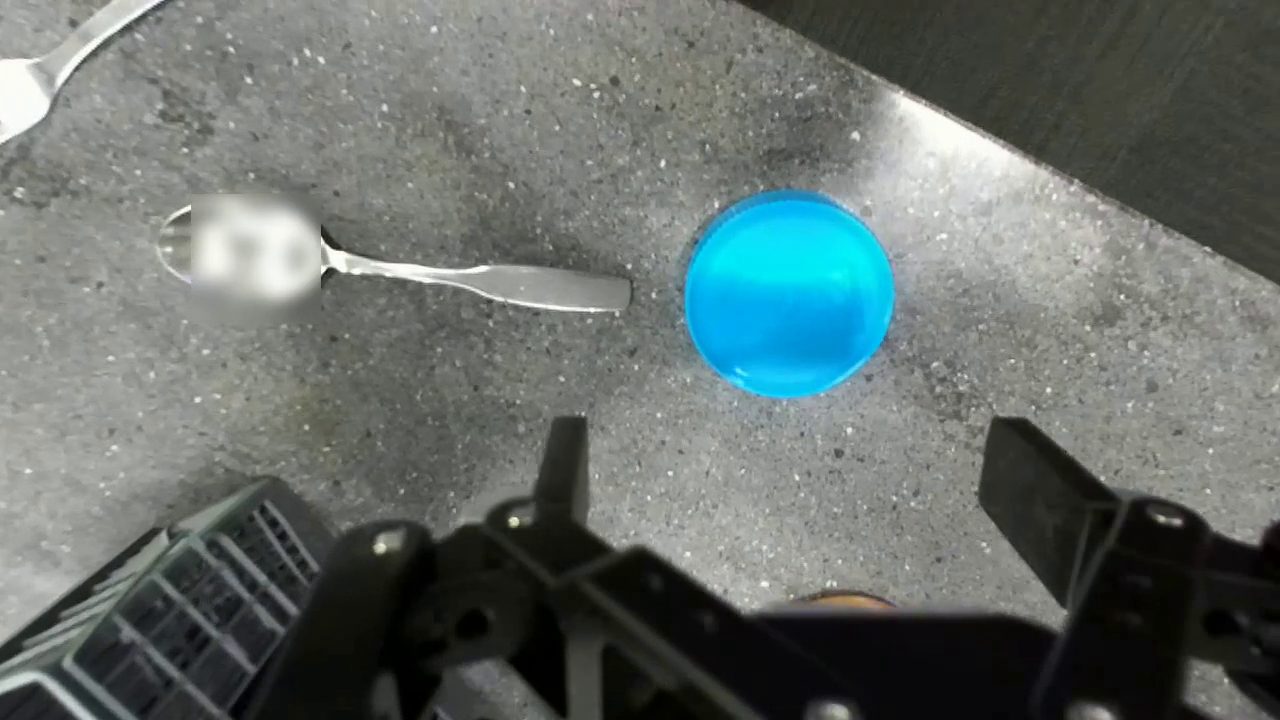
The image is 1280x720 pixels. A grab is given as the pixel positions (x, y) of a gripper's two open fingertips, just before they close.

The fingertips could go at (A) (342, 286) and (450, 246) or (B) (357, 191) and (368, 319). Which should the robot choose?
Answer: B

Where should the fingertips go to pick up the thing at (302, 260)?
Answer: [[394, 300], [400, 230]]

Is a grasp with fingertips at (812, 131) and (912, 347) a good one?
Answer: No

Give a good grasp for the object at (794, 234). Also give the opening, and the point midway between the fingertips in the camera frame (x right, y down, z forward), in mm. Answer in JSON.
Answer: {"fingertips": [[668, 332], [906, 245]], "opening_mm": 90, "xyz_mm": [50, -26, 267]}

